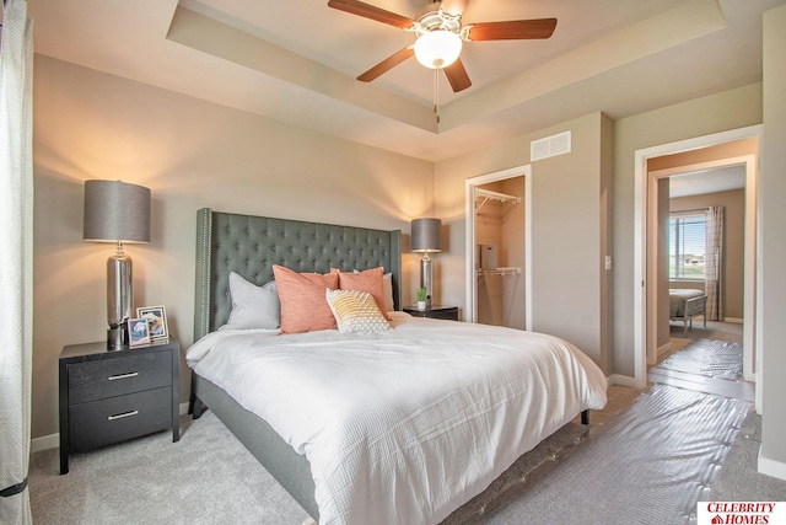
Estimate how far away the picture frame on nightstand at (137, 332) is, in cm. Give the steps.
Opposite edges: (138, 318), (138, 346)
True size ~ 18.0 cm
Size in the image = 346 - 318 = 28 px
Focal length ~ 350 px
Distance = focal length * true size / size in the image = 350 * 18.0 / 28 = 225.0 cm
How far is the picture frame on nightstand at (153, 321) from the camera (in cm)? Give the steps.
Opposite edges: (148, 306), (152, 341)
True size ~ 24.7 cm
Size in the image = sqrt((152 - 148)**2 + (341 - 306)**2) = 35 px
Distance = focal length * true size / size in the image = 350 * 24.7 / 35 = 247.0 cm
